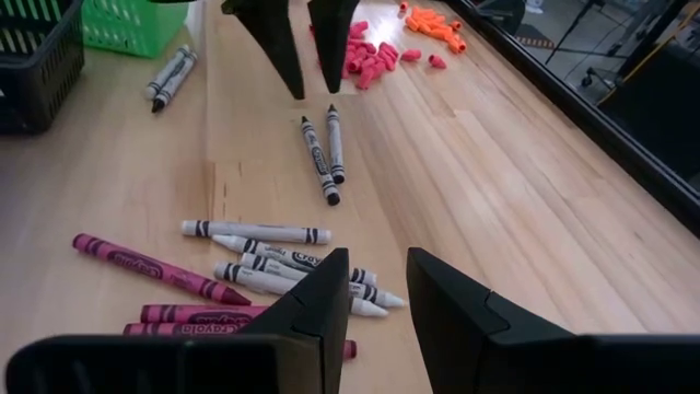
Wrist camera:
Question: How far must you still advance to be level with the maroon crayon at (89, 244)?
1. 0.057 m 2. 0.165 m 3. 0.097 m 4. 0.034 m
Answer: 1. 0.057 m

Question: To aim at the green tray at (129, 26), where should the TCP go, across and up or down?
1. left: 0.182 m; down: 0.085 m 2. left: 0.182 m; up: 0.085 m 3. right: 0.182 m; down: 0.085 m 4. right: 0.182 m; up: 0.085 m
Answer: 2. left: 0.182 m; up: 0.085 m

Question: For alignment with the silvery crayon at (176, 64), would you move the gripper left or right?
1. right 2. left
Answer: 2. left

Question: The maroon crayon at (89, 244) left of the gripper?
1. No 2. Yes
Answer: 2. Yes

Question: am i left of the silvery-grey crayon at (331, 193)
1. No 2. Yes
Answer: 1. No

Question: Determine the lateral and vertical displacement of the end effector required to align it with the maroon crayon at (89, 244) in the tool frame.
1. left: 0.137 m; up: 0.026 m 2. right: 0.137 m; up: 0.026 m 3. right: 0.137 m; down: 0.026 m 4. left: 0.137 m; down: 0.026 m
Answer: 4. left: 0.137 m; down: 0.026 m

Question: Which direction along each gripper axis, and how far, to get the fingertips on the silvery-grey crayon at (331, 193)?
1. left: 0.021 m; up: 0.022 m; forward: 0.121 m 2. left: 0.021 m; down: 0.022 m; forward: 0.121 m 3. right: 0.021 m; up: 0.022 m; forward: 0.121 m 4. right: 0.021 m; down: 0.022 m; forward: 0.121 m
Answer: 2. left: 0.021 m; down: 0.022 m; forward: 0.121 m

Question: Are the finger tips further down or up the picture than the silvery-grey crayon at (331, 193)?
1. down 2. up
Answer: 1. down

